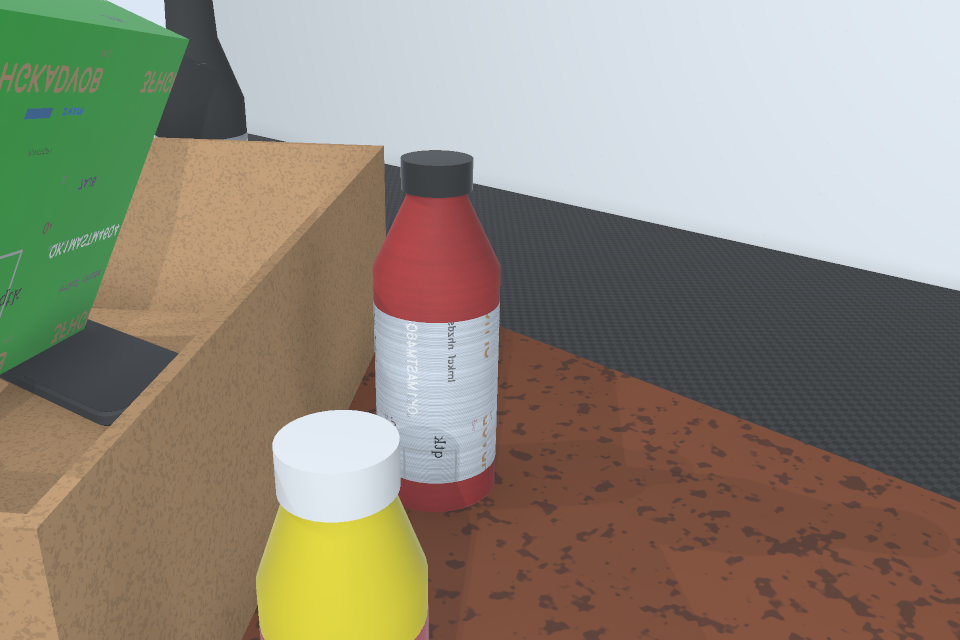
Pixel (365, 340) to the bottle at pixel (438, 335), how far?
16.7 cm
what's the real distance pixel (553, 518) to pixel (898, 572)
14.4 cm
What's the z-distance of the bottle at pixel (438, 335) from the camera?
36.9 cm
